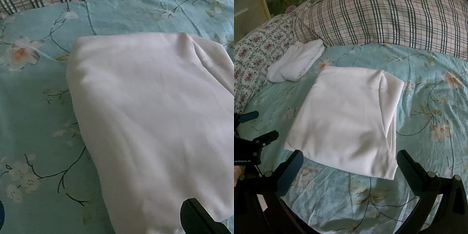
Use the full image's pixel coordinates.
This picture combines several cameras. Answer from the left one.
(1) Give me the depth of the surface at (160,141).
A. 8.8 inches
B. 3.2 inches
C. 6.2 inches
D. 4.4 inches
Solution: A.
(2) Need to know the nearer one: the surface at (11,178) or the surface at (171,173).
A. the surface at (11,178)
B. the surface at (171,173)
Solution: B.
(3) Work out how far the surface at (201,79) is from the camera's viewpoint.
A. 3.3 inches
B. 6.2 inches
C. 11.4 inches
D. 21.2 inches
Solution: C.
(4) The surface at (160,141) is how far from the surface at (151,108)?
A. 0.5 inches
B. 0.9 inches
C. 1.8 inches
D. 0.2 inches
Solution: C.
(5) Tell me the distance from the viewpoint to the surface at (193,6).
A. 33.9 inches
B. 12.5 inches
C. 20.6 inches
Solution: C.
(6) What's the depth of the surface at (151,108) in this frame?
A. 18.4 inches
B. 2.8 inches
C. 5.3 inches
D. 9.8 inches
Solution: D.
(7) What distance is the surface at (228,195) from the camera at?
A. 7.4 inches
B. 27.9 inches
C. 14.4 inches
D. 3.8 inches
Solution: A.
